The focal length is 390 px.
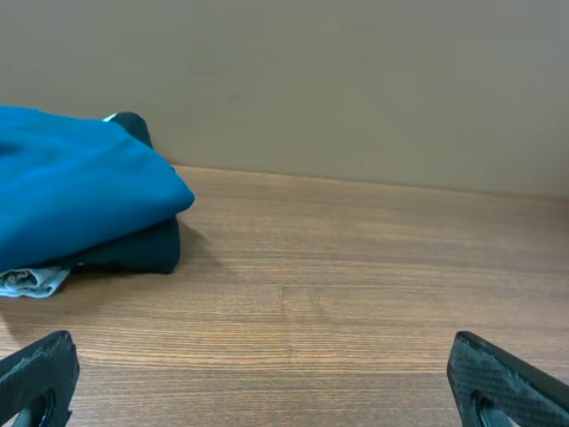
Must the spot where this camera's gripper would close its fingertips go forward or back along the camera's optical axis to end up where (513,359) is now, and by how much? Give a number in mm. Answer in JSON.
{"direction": "back", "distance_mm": 17}

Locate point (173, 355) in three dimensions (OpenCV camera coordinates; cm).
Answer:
(-8.7, 11.1, 29.6)

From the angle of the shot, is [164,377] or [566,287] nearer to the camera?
[164,377]

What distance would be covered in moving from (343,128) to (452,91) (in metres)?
0.17

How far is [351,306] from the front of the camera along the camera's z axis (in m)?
0.38

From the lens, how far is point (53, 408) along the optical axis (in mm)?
83

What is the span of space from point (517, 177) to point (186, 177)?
0.58 meters

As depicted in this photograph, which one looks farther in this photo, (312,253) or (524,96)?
(524,96)

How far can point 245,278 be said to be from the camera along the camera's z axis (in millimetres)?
392

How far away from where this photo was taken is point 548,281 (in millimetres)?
482

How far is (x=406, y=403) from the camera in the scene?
0.969ft

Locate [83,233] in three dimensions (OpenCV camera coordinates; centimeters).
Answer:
(-15.9, 1.5, 29.5)

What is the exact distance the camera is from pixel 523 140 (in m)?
0.66

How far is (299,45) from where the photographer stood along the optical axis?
535 millimetres

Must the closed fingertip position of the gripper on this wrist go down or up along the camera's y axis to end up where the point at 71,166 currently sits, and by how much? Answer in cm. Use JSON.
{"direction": "up", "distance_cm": 7.3}

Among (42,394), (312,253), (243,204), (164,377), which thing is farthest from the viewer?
(243,204)

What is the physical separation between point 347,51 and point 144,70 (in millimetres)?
288

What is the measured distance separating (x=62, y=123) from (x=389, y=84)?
44.4cm

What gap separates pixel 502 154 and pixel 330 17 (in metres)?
0.38

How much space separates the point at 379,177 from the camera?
0.67m

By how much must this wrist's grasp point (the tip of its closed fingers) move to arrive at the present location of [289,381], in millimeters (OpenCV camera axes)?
(9, 95, 200)

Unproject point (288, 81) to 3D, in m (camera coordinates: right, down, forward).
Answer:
(0.005, -0.192, 0.560)

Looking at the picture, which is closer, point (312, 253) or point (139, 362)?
point (139, 362)

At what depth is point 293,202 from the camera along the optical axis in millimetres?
556

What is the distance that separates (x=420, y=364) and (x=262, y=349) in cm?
13.5

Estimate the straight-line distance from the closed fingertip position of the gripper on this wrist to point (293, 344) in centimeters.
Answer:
24.5

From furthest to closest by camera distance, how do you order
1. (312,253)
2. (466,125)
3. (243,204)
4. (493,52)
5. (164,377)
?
(466,125) > (493,52) > (243,204) > (312,253) > (164,377)
